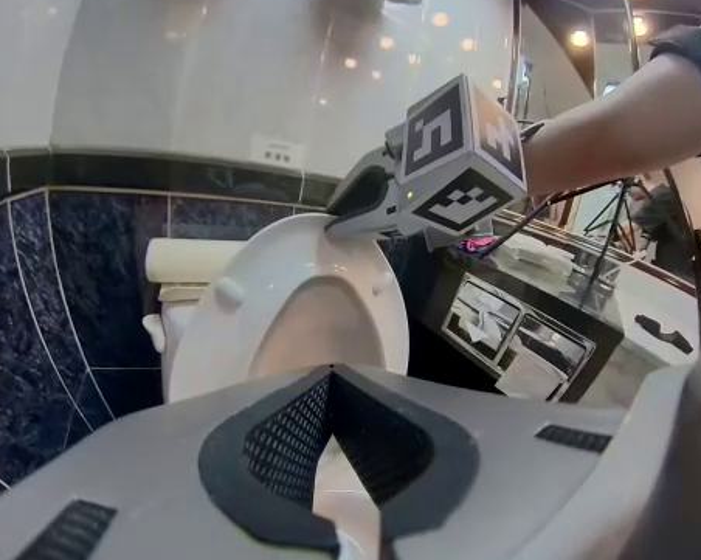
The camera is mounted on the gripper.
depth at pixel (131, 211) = 28.6 cm
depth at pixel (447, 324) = 58.2 cm
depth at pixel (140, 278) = 34.2 cm
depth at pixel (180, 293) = 29.9 cm
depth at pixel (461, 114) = 11.2 cm
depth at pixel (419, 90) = 44.9 cm
